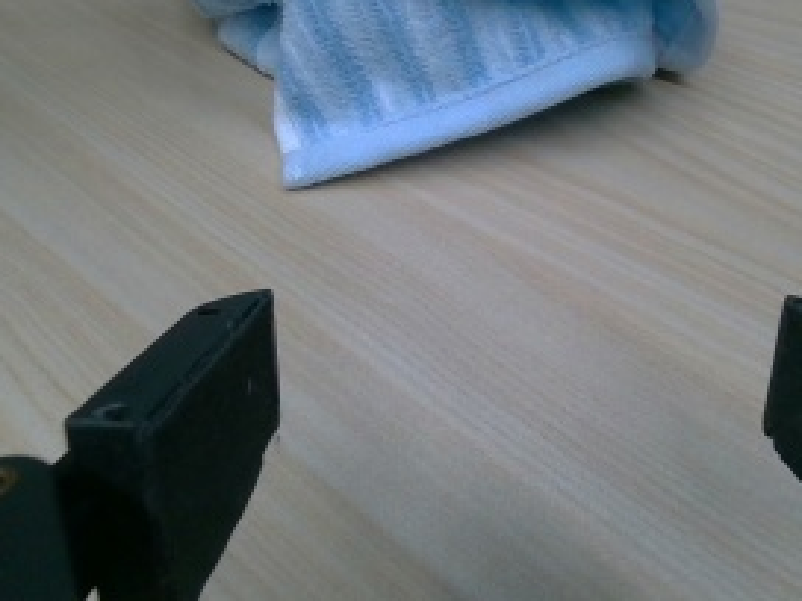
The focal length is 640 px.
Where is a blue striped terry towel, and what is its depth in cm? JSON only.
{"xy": [423, 30], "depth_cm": 19.2}
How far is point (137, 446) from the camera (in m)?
0.063
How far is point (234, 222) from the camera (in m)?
0.186
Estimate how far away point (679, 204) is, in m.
0.197
